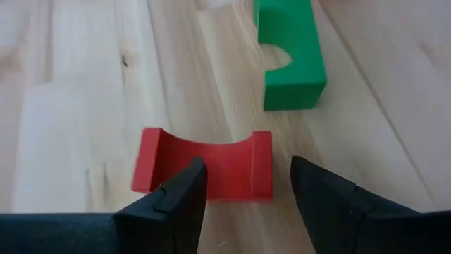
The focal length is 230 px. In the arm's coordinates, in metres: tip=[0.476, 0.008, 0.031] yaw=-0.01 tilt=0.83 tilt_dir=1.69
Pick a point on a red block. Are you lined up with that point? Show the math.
Red block: at (229, 171)
Where the gripper would land if it went straight down: (248, 169)
Offset right in the image ≈ -0.010 m
Offset up in the image ≈ -0.001 m
Image right, in the arm's axes = (cos(yaw), sin(yaw)) = (cos(-0.01), sin(-0.01)) = (1.000, -0.010)
Image up, in the arm's axes = (-sin(yaw), cos(yaw)) = (0.010, 1.000)
Move = offset right × image right + offset up × image up = -0.010 × (1.000, -0.010) + (-0.001) × (0.010, 1.000) = (-0.010, -0.001) m
Target = tip + move = (0.476, 0.008) + (-0.010, -0.001) = (0.466, 0.007) m
Distance to move = √((-0.010)² + (-0.001)²) = 0.010 m
Lined up (within 0.02 m)? 0.010 < 0.02, so yes
